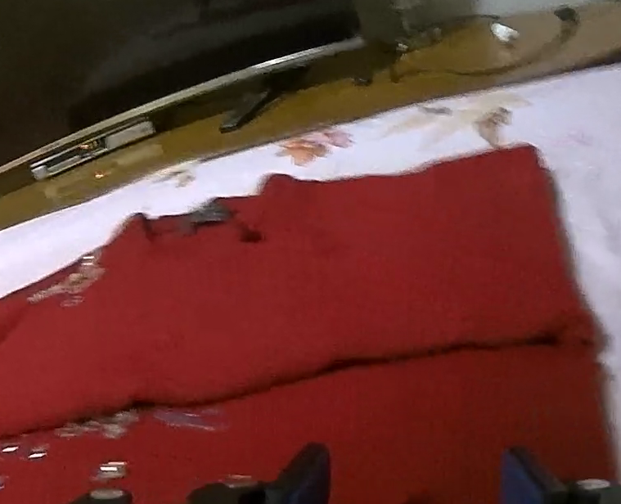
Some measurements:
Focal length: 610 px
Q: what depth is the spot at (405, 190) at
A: Estimated at 35.2cm.
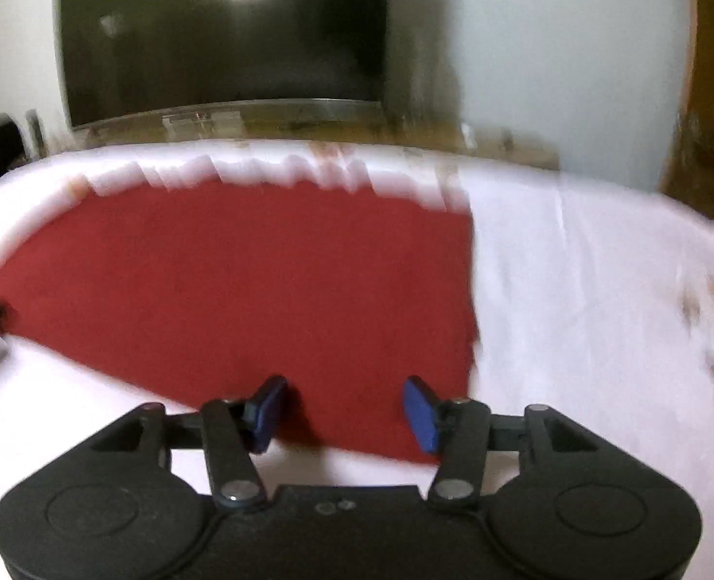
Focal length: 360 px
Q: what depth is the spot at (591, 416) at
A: Estimated at 13.5cm.
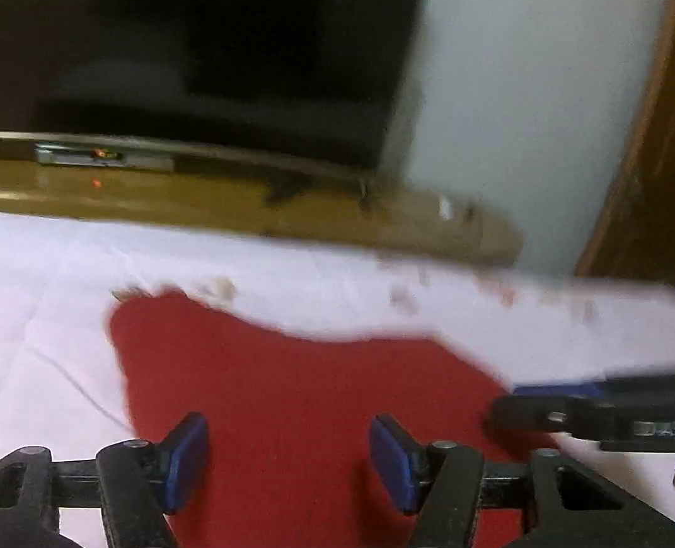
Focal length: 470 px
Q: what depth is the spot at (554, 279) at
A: Estimated at 159.8cm.
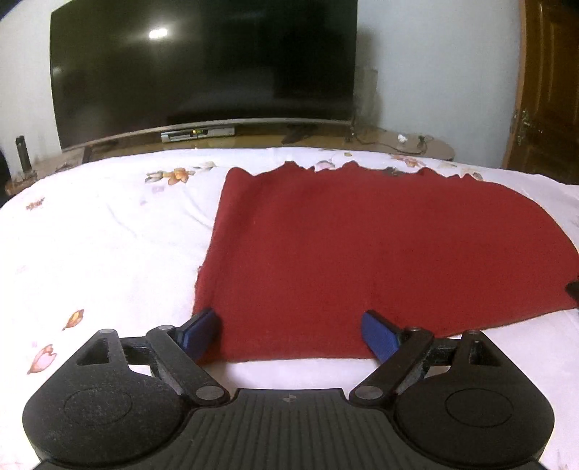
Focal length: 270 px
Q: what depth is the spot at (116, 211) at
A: Estimated at 26.1cm.
